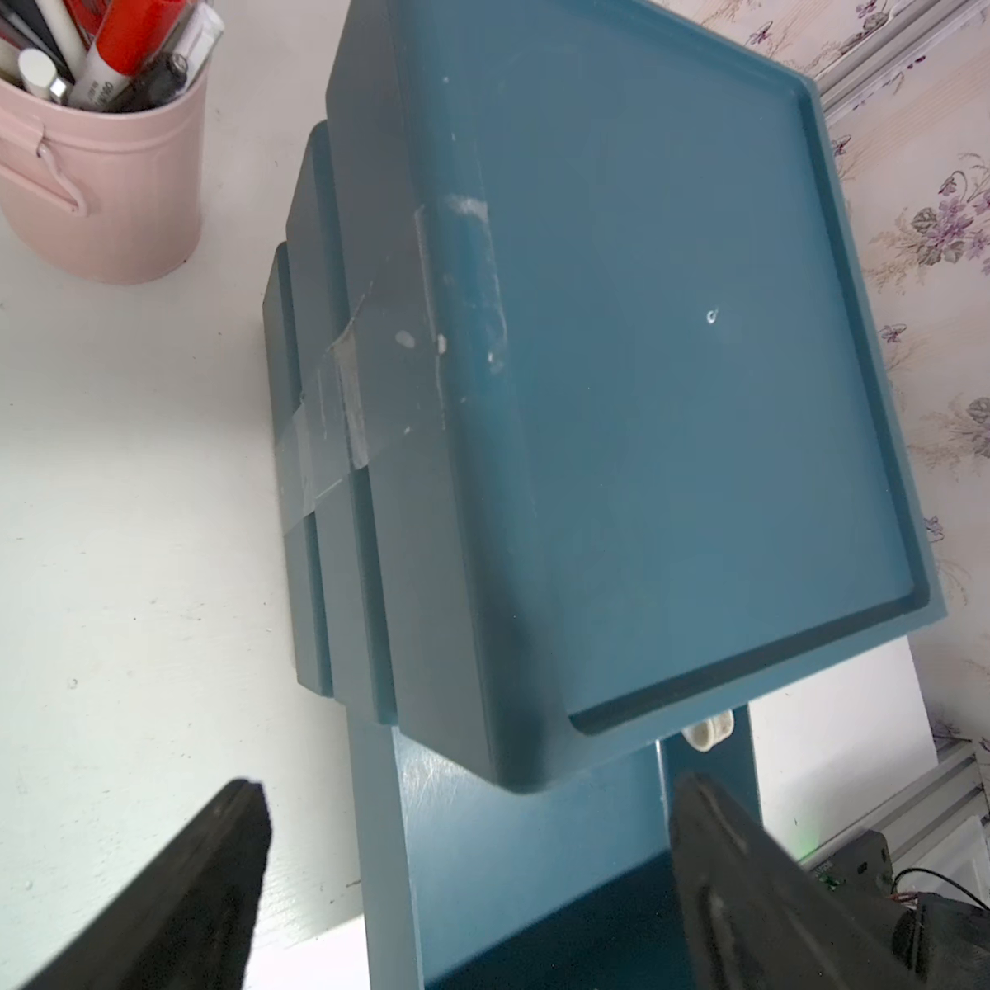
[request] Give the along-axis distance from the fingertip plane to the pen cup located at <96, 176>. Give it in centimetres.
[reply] 19 cm
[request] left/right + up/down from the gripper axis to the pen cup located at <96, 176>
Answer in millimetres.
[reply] 154 mm left / 92 mm up
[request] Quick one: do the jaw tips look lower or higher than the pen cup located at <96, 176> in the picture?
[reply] lower
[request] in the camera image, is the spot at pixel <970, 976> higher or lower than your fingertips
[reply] lower
